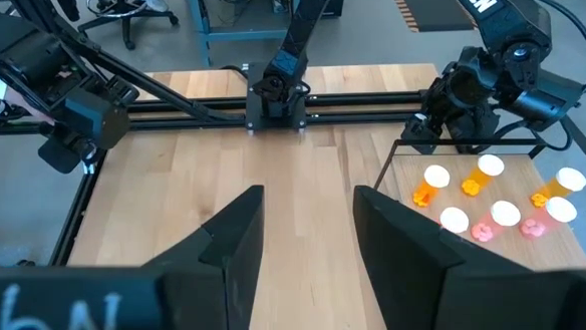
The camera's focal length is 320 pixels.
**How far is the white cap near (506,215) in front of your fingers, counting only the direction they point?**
8 in forward.

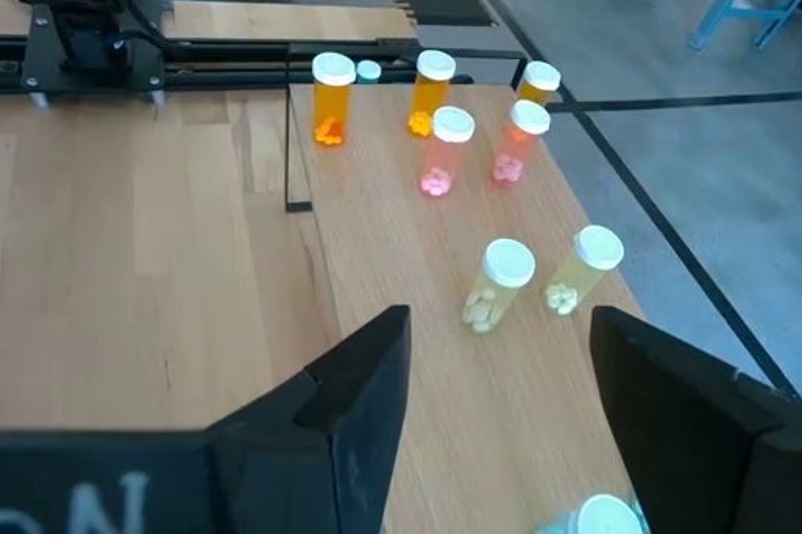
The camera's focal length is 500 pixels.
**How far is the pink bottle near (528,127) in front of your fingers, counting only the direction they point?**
10 in forward.

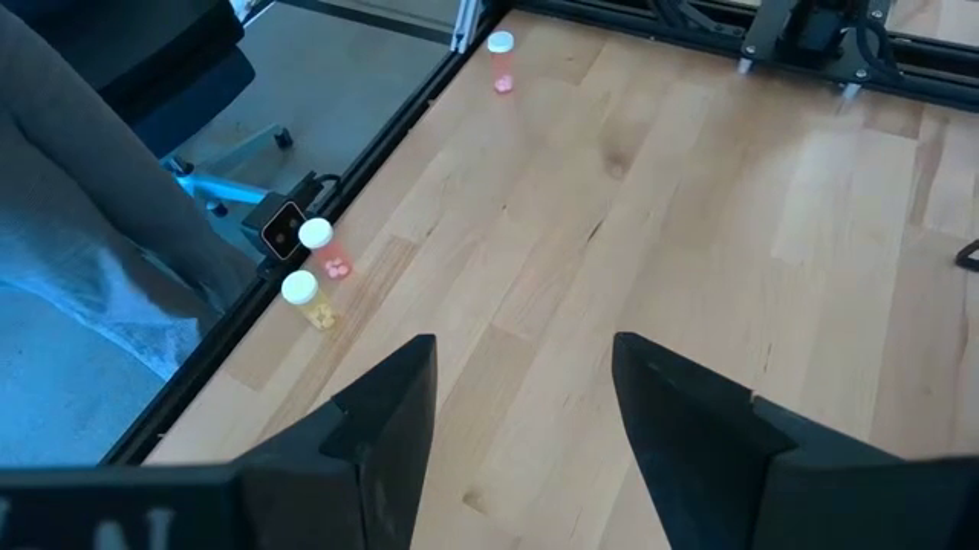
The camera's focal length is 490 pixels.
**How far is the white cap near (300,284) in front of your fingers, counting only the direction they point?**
10 in forward.

